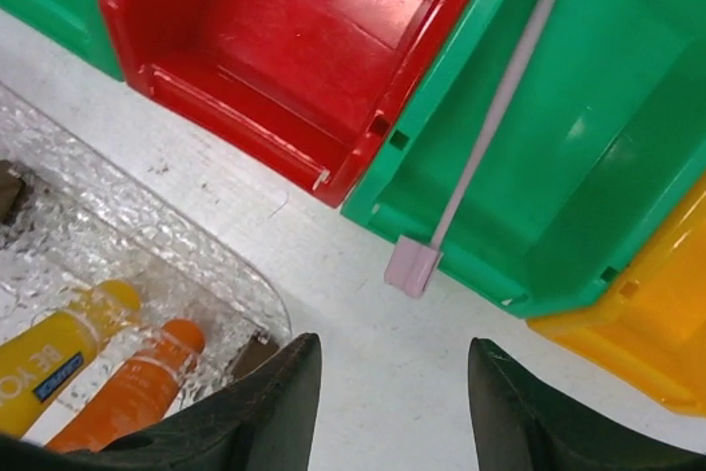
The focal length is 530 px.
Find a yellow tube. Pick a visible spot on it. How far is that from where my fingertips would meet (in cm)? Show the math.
Where the fingertips would meet: pixel (391, 348), depth: about 14.9 cm
Yellow tube: pixel (26, 371), depth: about 23.4 cm
Ahead = object depth - fingertip depth = 23.4 - 14.9 = 8.5 cm
Right of the fingertips: about -16.6 cm
Down from the fingertips: about 2.1 cm
Total distance = sqrt(ahead^2 + right^2 + down^2) = sqrt(8.5^2 + (-16.6)^2 + 2.1^2) = 18.8 cm
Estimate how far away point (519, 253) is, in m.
0.308
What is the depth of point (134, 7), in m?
0.215
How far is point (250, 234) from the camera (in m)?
0.317
